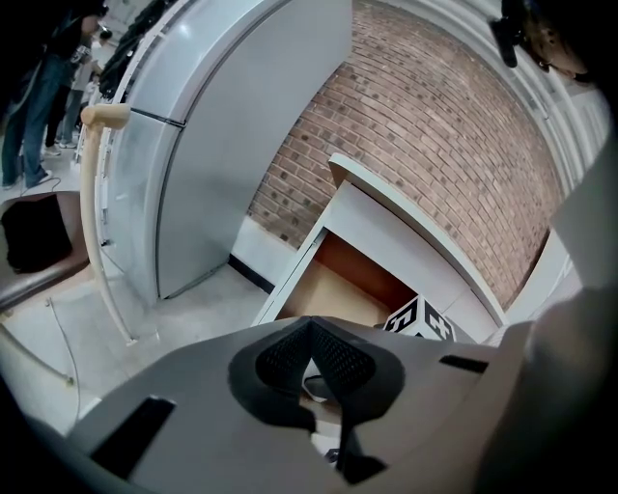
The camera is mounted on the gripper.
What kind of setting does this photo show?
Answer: It shows an indoor room with a pale floor, light-coloured furniture and people in the background.
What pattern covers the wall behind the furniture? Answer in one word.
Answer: Brick
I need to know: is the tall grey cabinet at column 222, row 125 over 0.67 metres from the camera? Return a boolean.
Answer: False
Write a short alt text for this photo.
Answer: A wide-angle view from a gripper facing a white cabinet with an open compartment, in a room with people in the background.
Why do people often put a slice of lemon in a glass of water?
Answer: To add flavour
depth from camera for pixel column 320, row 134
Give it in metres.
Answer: 0.642 metres.
